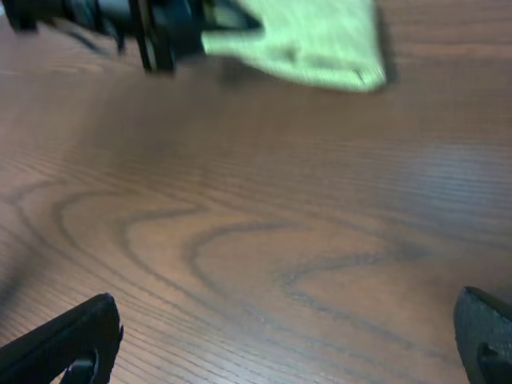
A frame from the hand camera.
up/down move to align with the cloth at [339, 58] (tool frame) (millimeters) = up 50
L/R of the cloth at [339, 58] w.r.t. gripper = right
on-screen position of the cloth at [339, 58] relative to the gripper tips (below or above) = above
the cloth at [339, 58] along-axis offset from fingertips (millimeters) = 268
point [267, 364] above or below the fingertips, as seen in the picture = below
